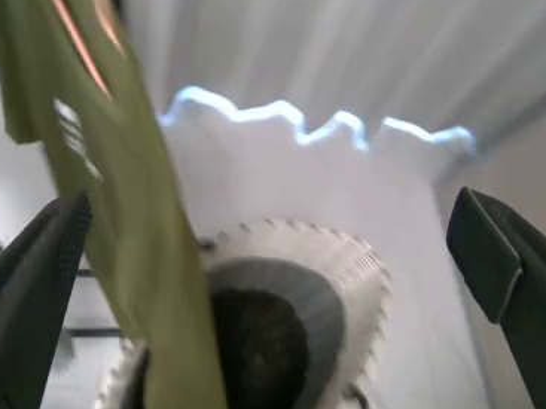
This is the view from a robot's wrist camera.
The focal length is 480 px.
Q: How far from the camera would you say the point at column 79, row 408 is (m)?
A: 0.997
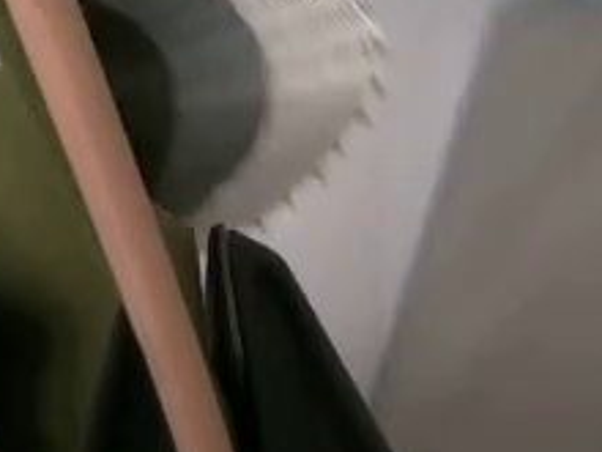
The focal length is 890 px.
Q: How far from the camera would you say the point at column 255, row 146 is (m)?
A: 0.915
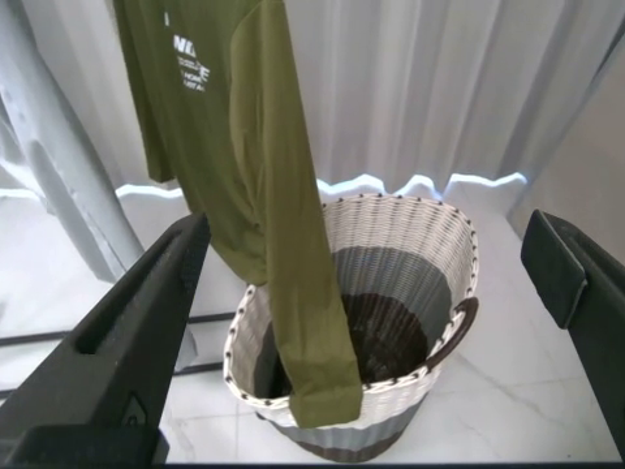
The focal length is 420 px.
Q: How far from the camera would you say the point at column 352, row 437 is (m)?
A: 0.700
